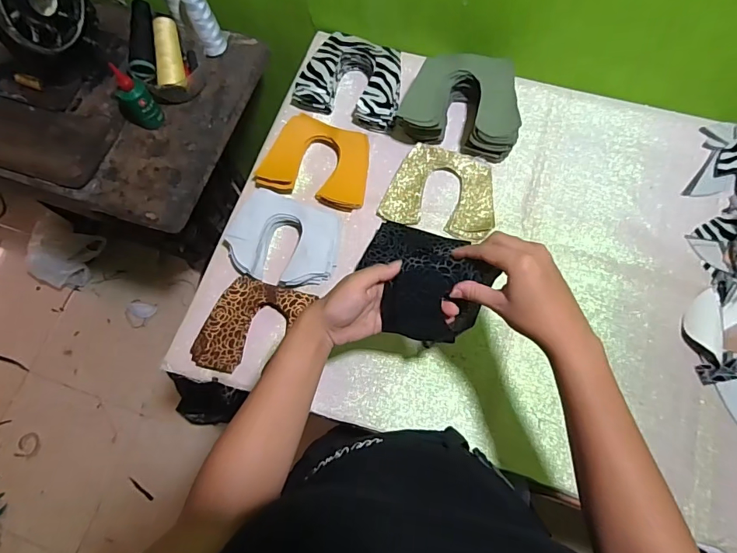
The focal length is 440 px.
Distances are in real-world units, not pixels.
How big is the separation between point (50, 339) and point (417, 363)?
1.364m

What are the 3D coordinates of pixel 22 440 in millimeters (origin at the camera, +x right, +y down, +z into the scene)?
(-1042, 496, 1316)

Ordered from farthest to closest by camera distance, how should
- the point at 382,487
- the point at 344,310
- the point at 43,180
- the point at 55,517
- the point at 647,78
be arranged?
1. the point at 55,517
2. the point at 43,180
3. the point at 647,78
4. the point at 344,310
5. the point at 382,487

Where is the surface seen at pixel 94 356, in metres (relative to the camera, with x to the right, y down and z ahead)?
(-0.874, 0.256, 1.392)

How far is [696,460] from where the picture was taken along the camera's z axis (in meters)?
0.542

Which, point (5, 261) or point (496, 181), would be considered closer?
point (496, 181)

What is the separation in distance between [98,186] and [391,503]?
2.220ft

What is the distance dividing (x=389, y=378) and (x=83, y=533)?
1.250 meters

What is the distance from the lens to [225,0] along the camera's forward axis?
31.36 inches

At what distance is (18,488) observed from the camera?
4.254ft

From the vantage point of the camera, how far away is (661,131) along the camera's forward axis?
68.3cm

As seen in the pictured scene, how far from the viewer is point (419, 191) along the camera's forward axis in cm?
66.3

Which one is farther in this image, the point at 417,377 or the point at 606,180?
the point at 606,180

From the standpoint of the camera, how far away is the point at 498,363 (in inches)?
23.01

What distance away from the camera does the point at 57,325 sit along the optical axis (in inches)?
56.04

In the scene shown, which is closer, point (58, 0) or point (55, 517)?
point (58, 0)

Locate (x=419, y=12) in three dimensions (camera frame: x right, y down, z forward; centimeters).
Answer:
(8.0, -41.4, 68.2)

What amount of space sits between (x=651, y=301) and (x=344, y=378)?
17.03 inches

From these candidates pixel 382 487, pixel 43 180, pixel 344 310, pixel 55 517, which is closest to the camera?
pixel 382 487

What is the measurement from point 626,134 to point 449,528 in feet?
2.167

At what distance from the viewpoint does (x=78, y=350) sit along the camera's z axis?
4.585 ft

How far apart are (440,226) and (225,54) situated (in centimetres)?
50.4

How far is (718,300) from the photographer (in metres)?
0.584
